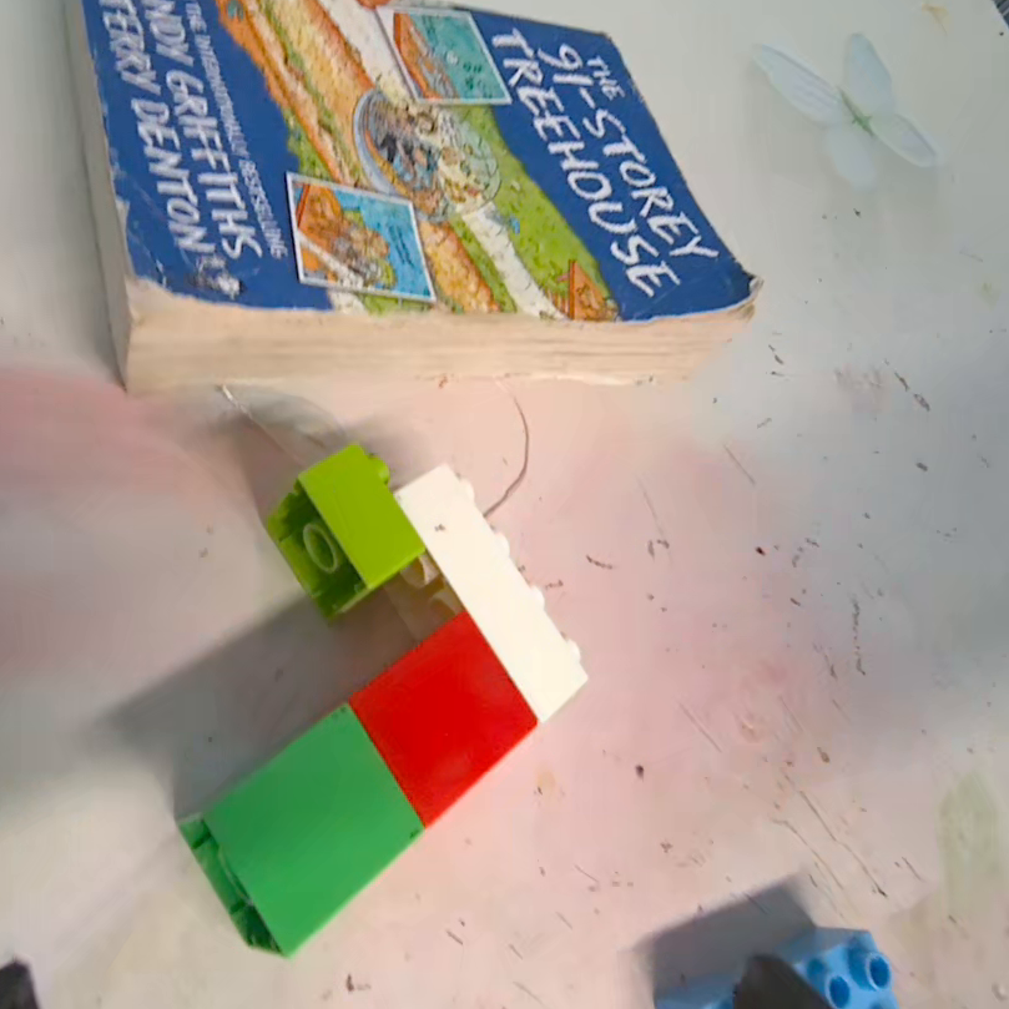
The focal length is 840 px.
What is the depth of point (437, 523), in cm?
21.4
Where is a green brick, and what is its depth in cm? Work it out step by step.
Pixel: (317, 820)
Edge pixels: (259, 770), (351, 897)
Size in pixels = sqrt((351 - 259)^2 + (897 - 770)^2) = 157 px
Actual size ≈ 3.1 cm
Distance = focal length * actual size / size in pixels = 840 * 3.1 / 157 = 16.6 cm
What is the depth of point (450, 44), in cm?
28.3
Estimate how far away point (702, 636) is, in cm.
27.1
